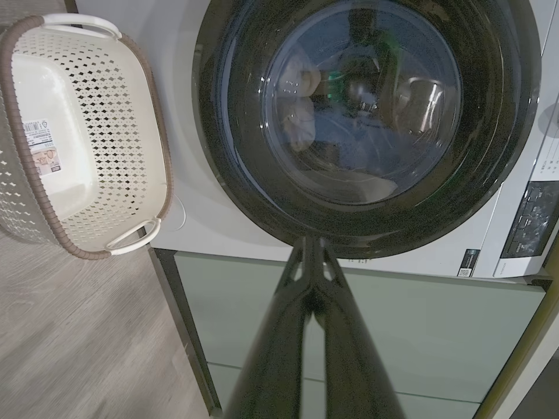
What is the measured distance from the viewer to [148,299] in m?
0.727

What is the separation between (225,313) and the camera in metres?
0.744

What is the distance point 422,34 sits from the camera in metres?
0.353

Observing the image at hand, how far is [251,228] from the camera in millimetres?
574

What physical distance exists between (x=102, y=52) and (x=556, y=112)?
65.0 centimetres

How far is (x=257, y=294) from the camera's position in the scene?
26.31 inches

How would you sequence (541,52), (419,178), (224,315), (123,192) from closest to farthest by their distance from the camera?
(541,52) → (419,178) → (123,192) → (224,315)

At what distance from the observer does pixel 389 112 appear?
416mm

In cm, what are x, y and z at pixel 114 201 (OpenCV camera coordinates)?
(-28.7, -1.5, 52.9)

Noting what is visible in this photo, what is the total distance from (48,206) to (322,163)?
36.9 centimetres

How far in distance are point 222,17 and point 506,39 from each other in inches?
14.13

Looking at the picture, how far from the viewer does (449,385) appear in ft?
2.143

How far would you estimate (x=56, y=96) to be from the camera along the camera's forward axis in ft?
1.529

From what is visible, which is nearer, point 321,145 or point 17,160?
point 17,160

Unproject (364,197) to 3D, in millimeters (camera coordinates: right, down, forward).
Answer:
(145, -19, 476)

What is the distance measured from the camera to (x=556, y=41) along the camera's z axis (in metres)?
0.298

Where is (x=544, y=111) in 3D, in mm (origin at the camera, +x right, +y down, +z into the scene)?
(361, -135, 338)

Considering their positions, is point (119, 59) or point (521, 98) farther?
point (119, 59)

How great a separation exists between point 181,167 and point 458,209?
0.480 meters

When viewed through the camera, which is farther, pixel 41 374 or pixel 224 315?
pixel 224 315

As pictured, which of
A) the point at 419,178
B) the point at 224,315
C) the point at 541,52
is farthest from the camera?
the point at 224,315

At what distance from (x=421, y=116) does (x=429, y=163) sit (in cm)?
7.5

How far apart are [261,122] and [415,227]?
0.995ft
